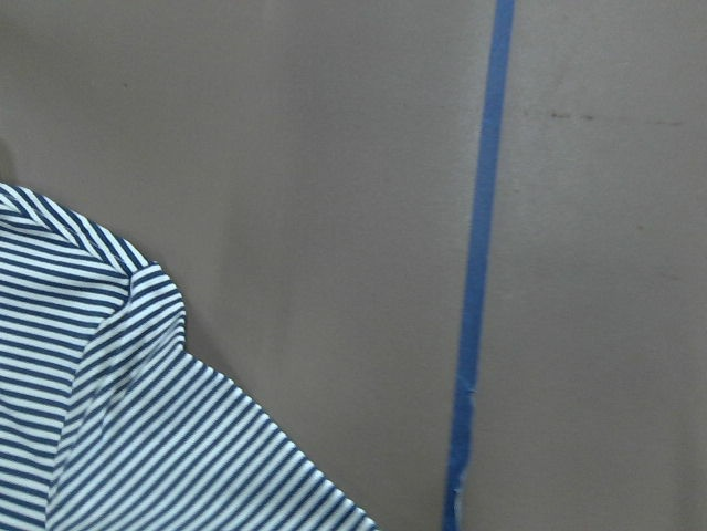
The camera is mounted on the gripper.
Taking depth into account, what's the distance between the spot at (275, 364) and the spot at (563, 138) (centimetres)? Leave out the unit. 18.9
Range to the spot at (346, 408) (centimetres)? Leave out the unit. 25.0
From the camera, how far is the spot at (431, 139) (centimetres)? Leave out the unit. 27.5
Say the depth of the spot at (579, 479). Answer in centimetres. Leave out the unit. 23.1
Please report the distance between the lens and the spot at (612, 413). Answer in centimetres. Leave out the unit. 23.5
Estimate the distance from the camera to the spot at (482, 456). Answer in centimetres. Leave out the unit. 23.8
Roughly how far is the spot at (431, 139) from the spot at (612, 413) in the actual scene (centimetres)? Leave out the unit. 16.1
